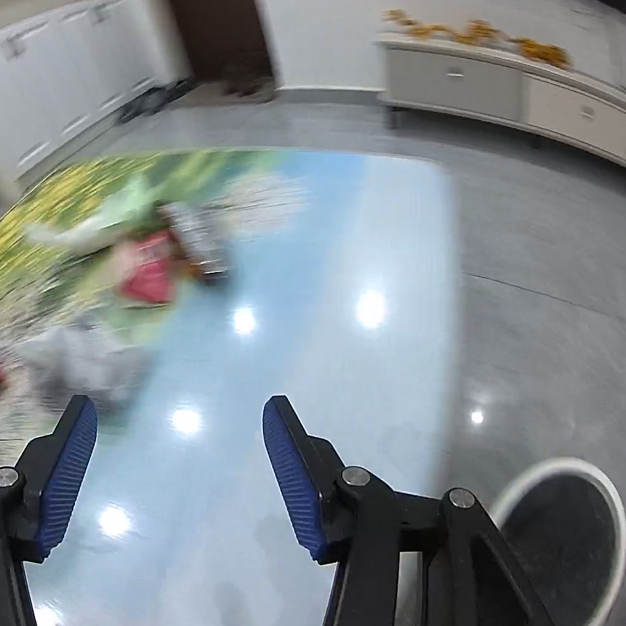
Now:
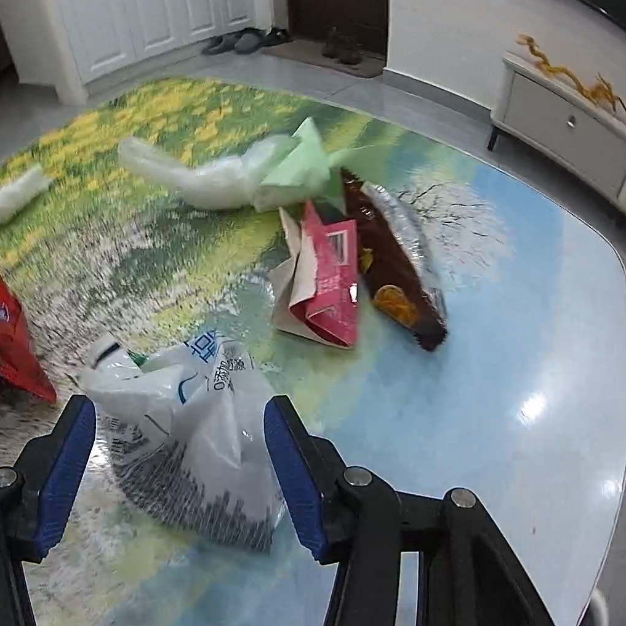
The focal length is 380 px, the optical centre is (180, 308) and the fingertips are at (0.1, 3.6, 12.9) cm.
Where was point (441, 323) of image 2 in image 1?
[213, 271]
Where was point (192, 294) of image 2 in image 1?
[78, 304]
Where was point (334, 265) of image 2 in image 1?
[150, 260]
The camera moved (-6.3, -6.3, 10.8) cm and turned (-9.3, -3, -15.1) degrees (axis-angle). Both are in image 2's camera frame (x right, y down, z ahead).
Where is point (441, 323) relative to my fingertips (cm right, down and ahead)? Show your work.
Match in image 1: (213, 271)
Lens distortion: too large to triangulate
Estimated depth ≈ 13.4 cm
Right of the camera ≈ 11.2 cm
Down from the camera ≈ 0.6 cm
Offset = (right, down, depth) - fingertips = (11.2, 0.6, 13.4) - (0.1, 3.6, 12.9) = (11.1, -3.0, 0.5) cm
Between the fingers? no
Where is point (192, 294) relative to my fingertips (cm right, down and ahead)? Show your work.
Match in image 1: (78, 304)
Lens distortion: small
Without the rotation = (78, 304) rotated by (9.3, 3, 15.1) degrees = (110, 219)
Parallax in x = 110 - 192 = -82 px
Pixels from centre = 110 - 180 = -70 px
Depth = (focal length × move right - pixels from centre × move ahead) / parallax = (380 × (-6.3) - (-70) × 10.8) / (-82) = (-2394 - (-756)) / (-82) = -1638 / (-82) = 20.0 cm
Right of the camera = (x - centre x) × depth / focal length = (192 - 180) × 20.0 / 380 = 0.6 cm
Down from the camera = (y - centre y) × depth / focal length = (294 - 308) × 20.0 / 380 = -0.7 cm
Offset = (right, down, depth) - fingertips = (0.6, -0.7, 20.0) - (0.1, 3.6, 12.9) = (0.5, -4.3, 7.1) cm
Between the fingers? no
